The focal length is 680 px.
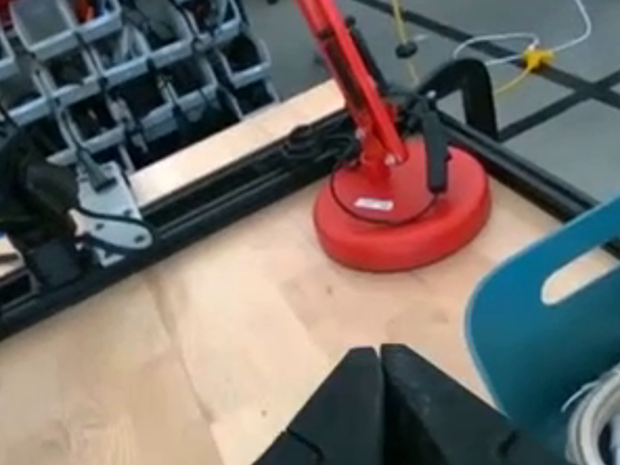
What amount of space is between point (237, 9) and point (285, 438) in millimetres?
2303

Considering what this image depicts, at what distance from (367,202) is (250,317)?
0.433 feet

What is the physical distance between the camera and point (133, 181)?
751 mm

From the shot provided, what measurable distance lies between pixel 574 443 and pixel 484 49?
256.4 cm

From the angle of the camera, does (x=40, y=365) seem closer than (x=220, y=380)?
No

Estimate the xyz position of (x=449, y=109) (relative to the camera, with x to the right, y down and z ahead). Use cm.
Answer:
(14.6, -12.8, 71.6)

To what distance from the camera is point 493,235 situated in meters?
0.53

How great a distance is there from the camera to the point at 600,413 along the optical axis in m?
0.33

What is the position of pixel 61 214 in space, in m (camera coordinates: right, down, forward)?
(-0.208, -0.015, 0.567)

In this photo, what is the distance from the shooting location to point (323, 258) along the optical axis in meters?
0.56

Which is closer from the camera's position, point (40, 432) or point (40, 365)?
point (40, 432)

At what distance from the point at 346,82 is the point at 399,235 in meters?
0.12

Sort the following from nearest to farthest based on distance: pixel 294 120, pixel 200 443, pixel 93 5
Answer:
1. pixel 200 443
2. pixel 294 120
3. pixel 93 5

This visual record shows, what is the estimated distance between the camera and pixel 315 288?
1.755 feet

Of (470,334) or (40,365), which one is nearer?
(470,334)

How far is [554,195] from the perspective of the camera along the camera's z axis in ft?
1.70

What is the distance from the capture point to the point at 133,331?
555 millimetres

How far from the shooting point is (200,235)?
63.1 cm

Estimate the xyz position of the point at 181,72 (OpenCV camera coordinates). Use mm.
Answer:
(-426, -528, 2253)

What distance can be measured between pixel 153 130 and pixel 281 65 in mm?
993

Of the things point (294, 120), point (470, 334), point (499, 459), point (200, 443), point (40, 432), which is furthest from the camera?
point (294, 120)

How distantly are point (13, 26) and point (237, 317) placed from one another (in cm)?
183.0

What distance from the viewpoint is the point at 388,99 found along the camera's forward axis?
0.54 metres
